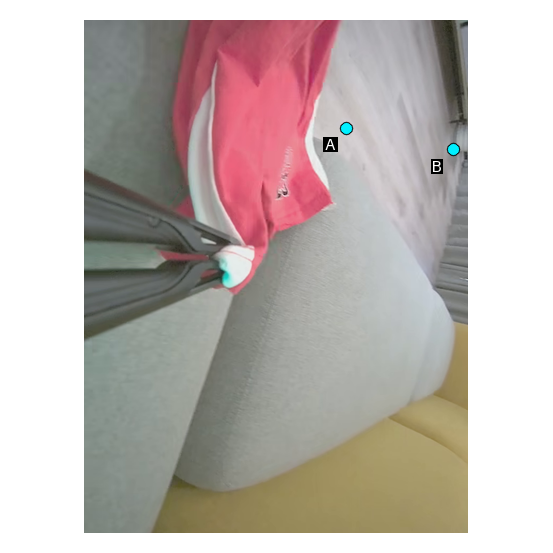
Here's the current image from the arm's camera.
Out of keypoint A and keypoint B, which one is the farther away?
Keypoint B
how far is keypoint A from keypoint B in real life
88.3 inches
